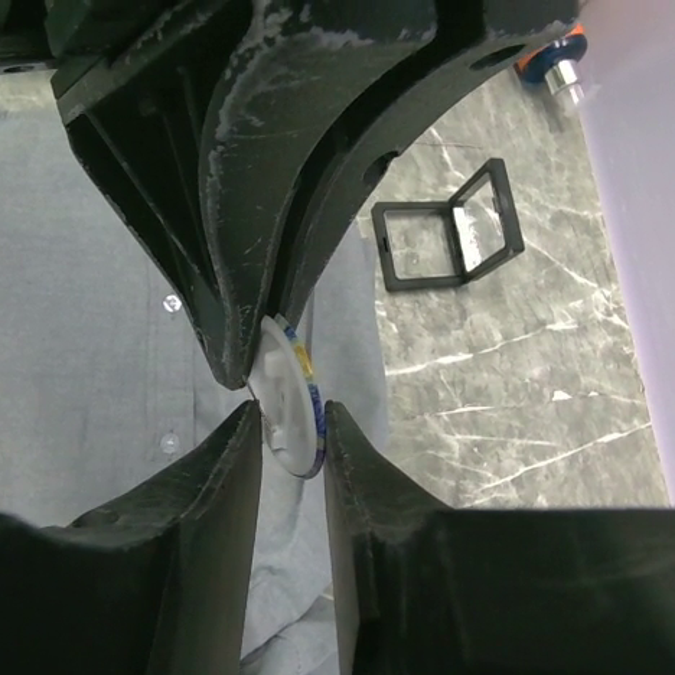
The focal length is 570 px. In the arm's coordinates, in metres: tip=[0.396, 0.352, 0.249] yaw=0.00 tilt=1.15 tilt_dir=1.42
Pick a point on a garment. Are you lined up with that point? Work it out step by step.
Garment: at (26, 375)
Where the gripper would land if lowered straight down: (290, 413)
Error right in the picture ≈ -0.101 m
Error up in the picture ≈ 0.044 m
Picture right, in the arm's axes = (cos(yaw), sin(yaw)) = (cos(0.00), sin(0.00)) = (1.000, 0.000)
Picture up, in the arm's axes = (-sin(yaw), cos(yaw)) = (0.000, 1.000)
Move = error right · picture right + error up · picture up = -0.101 · (1.000, 0.000) + 0.044 · (0.000, 1.000) = (-0.101, 0.044) m
New position = tip + move = (0.396, 0.352) + (-0.101, 0.044) = (0.295, 0.396) m
Length of the move = √((-0.101)² + 0.044²) = 0.110 m
Lined up (within 0.02 m)? 0.110 ≥ 0.02, so no
